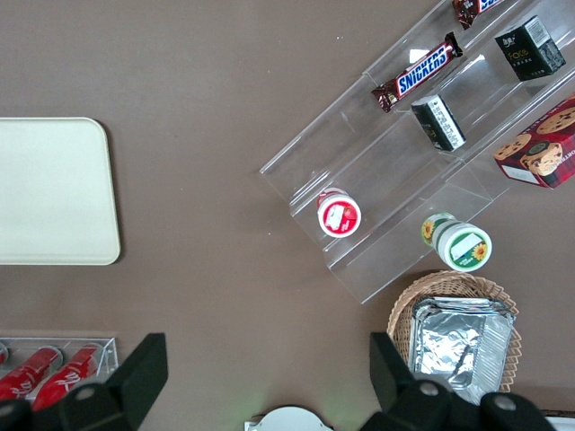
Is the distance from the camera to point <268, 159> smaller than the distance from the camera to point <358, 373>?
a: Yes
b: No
a
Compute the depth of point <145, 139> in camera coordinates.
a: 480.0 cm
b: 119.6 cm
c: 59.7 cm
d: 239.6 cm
c
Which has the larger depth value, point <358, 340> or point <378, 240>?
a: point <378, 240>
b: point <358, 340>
b
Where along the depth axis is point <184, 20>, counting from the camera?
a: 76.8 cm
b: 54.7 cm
b
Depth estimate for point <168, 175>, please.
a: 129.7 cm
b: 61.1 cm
b
